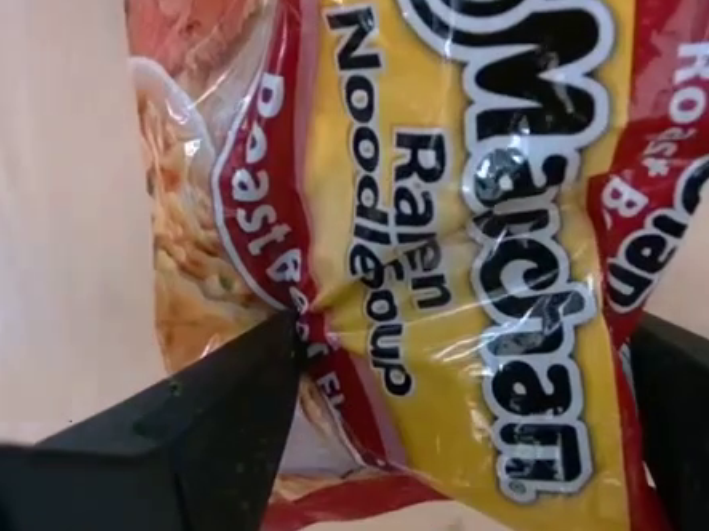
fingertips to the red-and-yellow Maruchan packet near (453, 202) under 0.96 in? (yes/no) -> no
